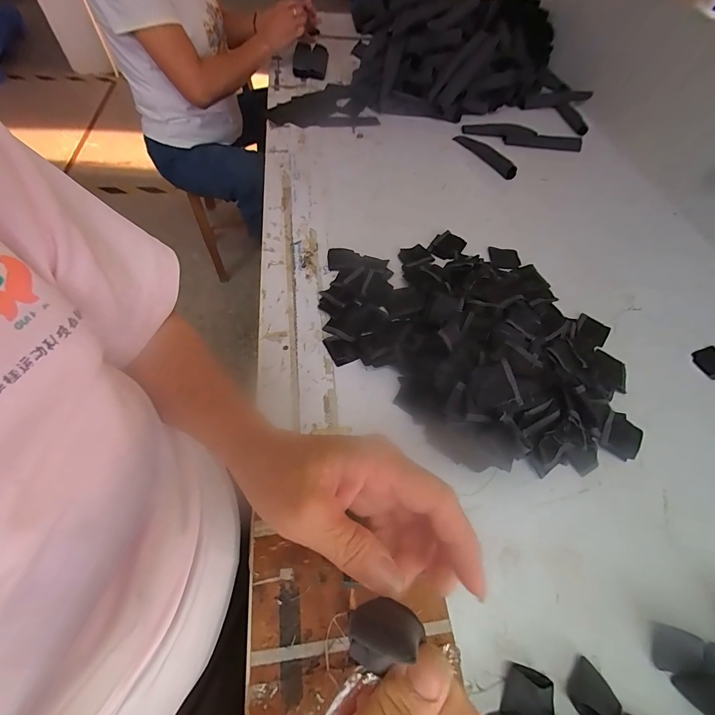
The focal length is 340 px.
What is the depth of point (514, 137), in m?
0.840
